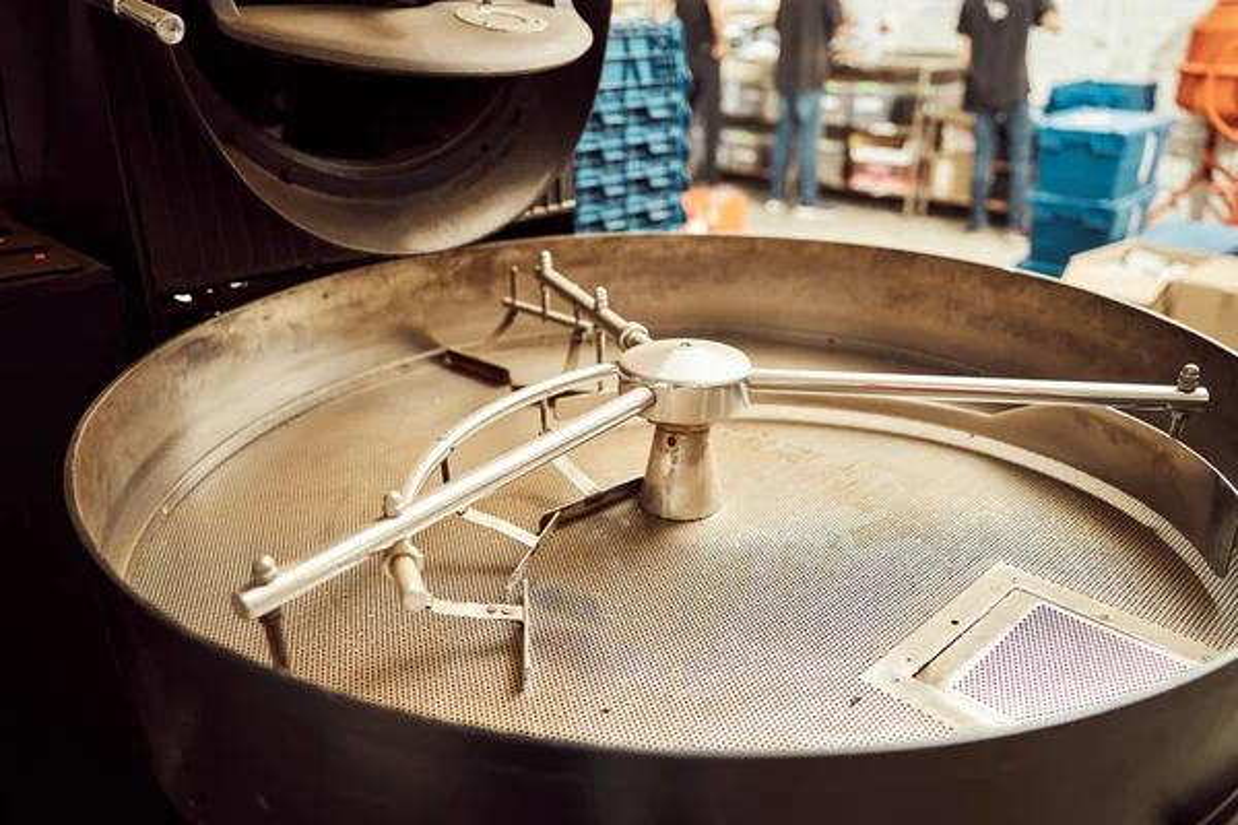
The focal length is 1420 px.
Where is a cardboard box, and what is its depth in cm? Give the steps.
Pixel: (1133, 273)
Opposite edges: (1065, 273), (1208, 262)
Size in the image = √((1208 − 1065)² + (273 − 262)²) = 143 px
Physical size ≈ 48.3 cm
Depth = focal length × physical size / size in the image = 1420 × 48.3 / 143 = 479.6 cm
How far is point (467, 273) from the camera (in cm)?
352.2
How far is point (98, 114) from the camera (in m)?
3.071
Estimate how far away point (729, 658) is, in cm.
276.0
